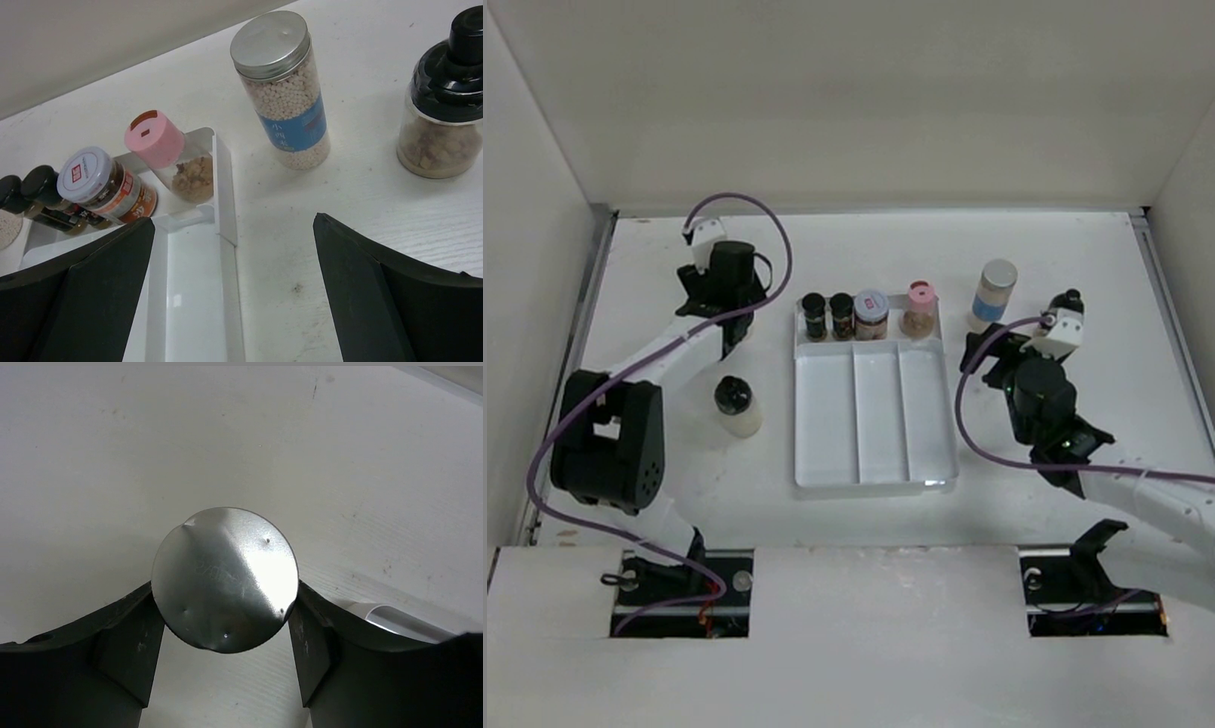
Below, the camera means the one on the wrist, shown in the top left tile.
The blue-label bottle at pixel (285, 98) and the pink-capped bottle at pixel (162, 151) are 0.121 m apart.
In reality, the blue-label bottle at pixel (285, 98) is 0.055 m wide.
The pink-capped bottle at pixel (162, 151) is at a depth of 0.273 m.
